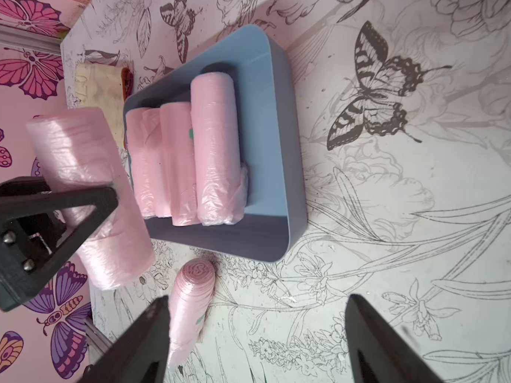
**Question:** left/right distance from the fingertips to the roll at (222, 184)
Give it in centimetres. No need to be exact. Spell it out.
**Answer:** Left four centimetres.

**Question:** In the robot's wrist image, does the tool tip move up or down to aim at the blue-grey storage box at (245, 55)?
**Answer:** Up.

**Question:** How much reach is still needed along the approach axis to get level with the roll at (222, 184) in centimetres? No need to be exact. Spell it out.
**Answer:** Fifteen centimetres.

**Question:** Advance the TCP 29 centimetres along its approach direction: would it remain short of the blue-grey storage box at (245, 55)? Return a boolean.
**Answer:** False

**Question:** Which way is the blue-grey storage box at (245, 55), left or right of the gripper jaws?
**Answer:** Left.

